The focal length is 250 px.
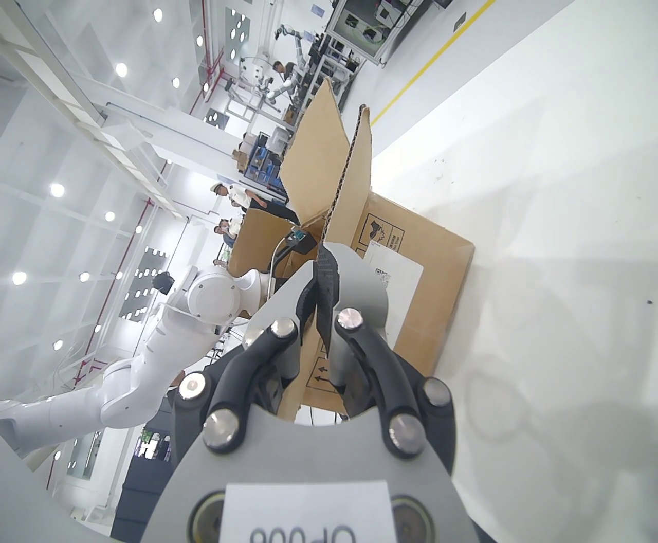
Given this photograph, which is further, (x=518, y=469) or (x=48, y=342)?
(x=48, y=342)

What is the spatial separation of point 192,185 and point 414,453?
729.9cm

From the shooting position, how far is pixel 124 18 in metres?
3.475

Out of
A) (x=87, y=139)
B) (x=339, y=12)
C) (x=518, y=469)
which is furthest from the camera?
(x=87, y=139)

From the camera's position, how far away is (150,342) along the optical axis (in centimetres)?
38.8

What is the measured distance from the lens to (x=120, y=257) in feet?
19.892

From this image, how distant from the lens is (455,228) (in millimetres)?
335

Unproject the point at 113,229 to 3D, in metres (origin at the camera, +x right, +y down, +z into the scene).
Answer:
(-4.610, -0.795, 5.498)

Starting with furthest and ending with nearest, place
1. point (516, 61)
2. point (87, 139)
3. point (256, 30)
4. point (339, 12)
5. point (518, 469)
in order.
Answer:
point (256, 30) → point (87, 139) → point (339, 12) → point (516, 61) → point (518, 469)

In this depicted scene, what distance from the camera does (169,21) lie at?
4260mm

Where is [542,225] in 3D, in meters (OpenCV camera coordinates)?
(0.222, -0.038, 0.226)

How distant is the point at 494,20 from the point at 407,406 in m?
2.196

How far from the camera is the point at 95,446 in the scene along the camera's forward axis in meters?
4.536

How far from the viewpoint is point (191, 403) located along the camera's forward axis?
66 millimetres

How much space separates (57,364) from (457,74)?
8.005 m

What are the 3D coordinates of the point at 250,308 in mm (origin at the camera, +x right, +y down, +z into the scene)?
(-110, 72, 407)

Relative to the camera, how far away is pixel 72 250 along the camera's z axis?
180.08 inches

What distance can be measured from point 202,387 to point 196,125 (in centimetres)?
569.0

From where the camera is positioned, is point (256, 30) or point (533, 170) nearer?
point (533, 170)

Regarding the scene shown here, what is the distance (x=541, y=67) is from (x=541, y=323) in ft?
1.043

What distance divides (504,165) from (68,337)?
7557 millimetres

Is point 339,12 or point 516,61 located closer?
point 516,61

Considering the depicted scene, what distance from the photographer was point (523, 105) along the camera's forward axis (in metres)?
0.285
